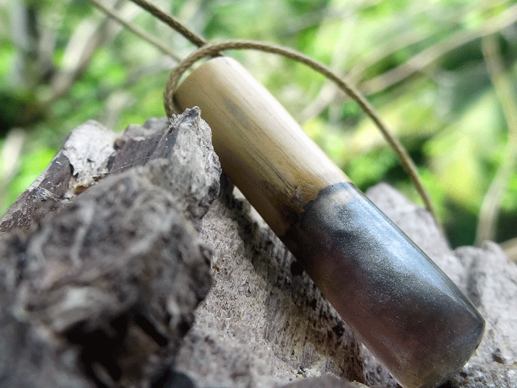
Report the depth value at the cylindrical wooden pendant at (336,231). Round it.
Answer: It's about 6 cm away.
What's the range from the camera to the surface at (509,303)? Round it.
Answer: It's roughly 8 cm from the lens.
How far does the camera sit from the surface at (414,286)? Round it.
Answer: It's 6 cm away.
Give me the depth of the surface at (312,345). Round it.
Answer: It's roughly 7 cm from the lens.
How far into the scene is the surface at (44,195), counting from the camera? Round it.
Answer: Maybe 7 cm.
